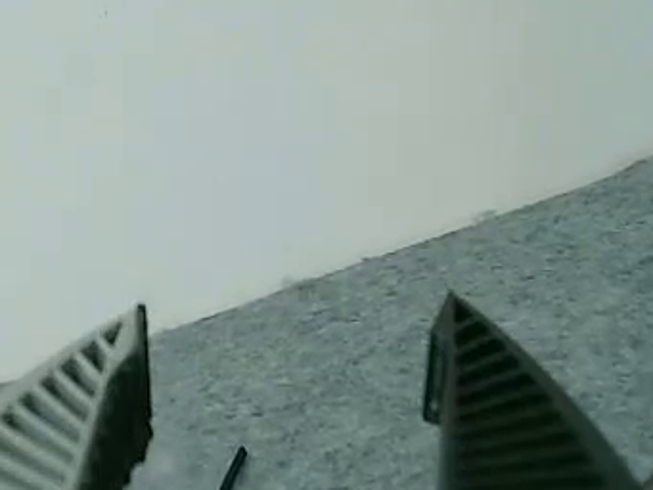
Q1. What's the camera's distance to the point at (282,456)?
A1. 37.1 cm

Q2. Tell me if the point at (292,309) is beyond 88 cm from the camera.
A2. no

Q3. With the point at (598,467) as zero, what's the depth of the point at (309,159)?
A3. 38.9 cm

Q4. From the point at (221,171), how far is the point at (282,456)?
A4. 16.9 cm

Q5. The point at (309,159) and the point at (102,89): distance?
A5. 12.1 cm

